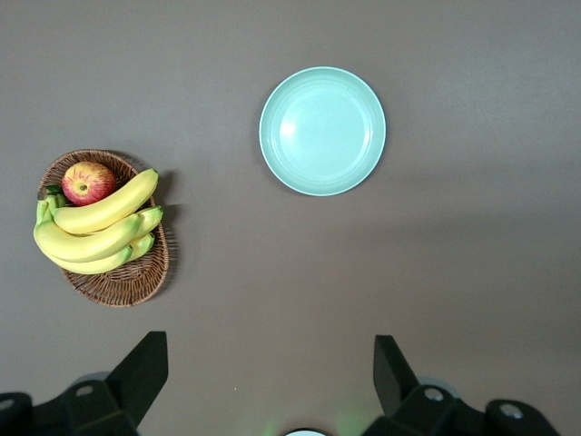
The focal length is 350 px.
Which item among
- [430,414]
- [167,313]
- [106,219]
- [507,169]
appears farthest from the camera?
[167,313]

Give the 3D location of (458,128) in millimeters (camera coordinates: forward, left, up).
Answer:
(565, -267, 151)

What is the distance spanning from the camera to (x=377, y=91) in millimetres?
558

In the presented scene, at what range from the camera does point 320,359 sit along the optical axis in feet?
2.182

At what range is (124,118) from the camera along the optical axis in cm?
58.7

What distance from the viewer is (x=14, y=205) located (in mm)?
630

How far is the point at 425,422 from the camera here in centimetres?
9.2

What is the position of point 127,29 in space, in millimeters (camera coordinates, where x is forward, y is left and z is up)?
(557, 265, 307)

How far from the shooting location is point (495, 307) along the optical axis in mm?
626

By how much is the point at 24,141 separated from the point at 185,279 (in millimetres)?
366

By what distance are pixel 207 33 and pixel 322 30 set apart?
7.15 inches

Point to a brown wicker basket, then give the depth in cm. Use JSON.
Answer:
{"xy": [127, 282], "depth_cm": 64.2}

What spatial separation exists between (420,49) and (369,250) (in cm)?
33.2

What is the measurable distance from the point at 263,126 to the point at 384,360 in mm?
480

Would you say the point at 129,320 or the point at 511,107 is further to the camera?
the point at 129,320

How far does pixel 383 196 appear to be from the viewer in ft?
1.947

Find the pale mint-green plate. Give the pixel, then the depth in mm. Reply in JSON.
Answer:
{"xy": [322, 130], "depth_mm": 571}

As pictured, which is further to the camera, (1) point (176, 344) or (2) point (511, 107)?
(1) point (176, 344)

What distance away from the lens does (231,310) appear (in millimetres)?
653
